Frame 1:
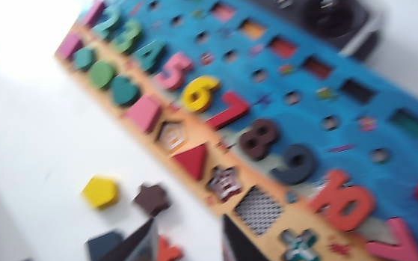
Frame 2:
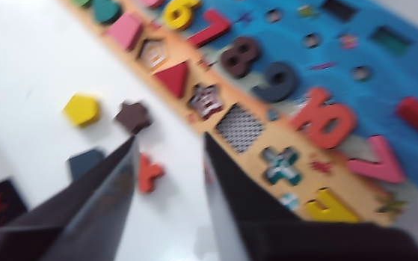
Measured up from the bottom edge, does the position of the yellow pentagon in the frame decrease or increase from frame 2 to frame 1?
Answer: Decrease
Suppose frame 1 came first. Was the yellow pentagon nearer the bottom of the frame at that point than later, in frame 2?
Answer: Yes
